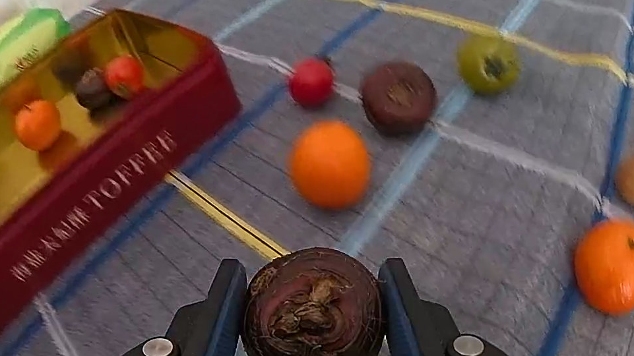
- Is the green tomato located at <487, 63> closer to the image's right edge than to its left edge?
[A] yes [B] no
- [A] yes
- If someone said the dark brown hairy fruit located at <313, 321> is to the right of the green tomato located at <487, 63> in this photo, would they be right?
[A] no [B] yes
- [A] no
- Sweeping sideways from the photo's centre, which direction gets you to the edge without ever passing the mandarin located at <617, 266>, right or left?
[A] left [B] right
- [A] left
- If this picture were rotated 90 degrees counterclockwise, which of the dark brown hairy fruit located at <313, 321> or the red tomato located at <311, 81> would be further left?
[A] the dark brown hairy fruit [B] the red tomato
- [B] the red tomato
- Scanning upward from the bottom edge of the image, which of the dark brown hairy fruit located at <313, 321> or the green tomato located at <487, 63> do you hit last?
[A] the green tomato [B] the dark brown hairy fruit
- [A] the green tomato
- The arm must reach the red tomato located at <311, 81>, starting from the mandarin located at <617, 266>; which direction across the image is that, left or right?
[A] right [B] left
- [B] left
